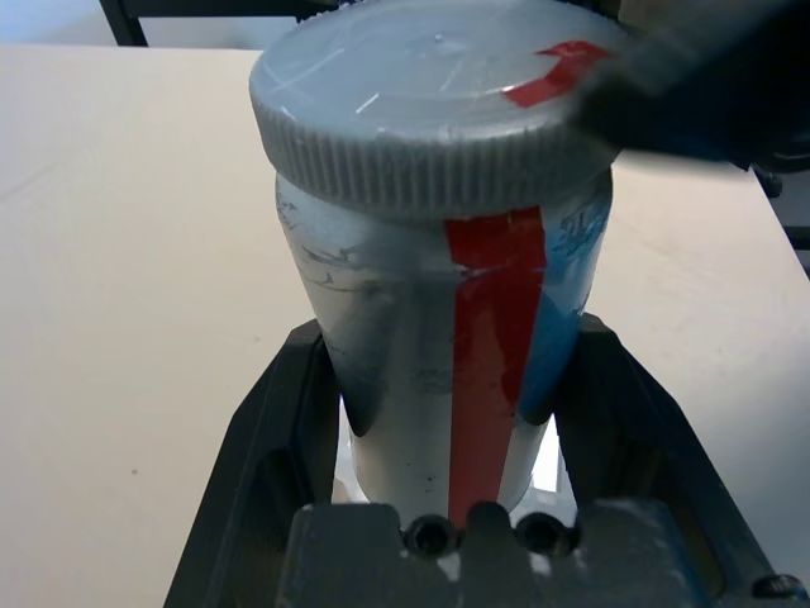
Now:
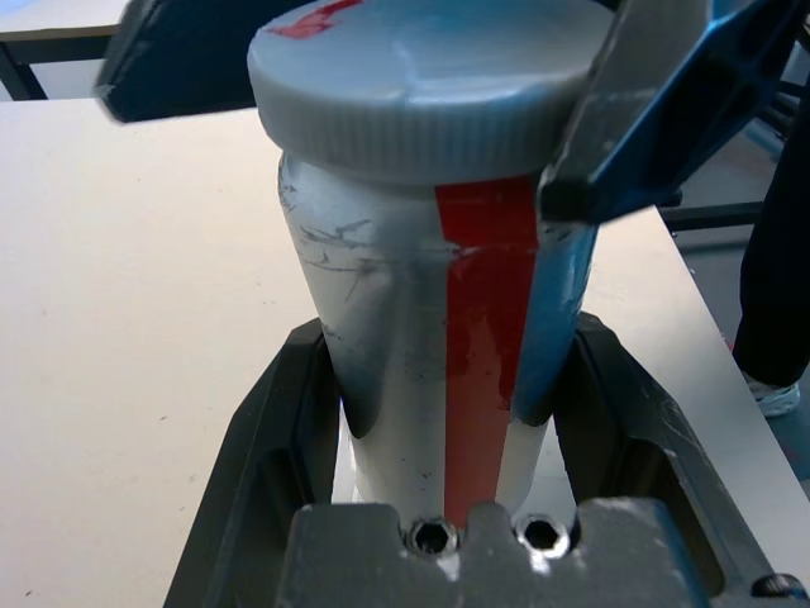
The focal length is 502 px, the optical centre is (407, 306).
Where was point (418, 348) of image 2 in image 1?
moved
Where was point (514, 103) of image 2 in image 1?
moved
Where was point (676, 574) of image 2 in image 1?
on the gripper
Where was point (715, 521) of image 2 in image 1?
on the gripper
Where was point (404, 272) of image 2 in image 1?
moved
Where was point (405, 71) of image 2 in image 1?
moved
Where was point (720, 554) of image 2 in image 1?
on the gripper
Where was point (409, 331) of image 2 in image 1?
moved
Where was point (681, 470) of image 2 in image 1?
on the gripper
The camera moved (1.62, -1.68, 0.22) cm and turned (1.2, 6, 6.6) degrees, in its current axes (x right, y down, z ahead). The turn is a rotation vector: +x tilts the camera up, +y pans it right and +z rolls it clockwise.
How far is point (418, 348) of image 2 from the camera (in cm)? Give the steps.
Same point in image 1: it moved, so can't triangulate
Depth ~ 8.5 cm
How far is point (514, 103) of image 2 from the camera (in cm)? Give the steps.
Same point in image 1: it moved, so can't triangulate
Depth ~ 5.8 cm
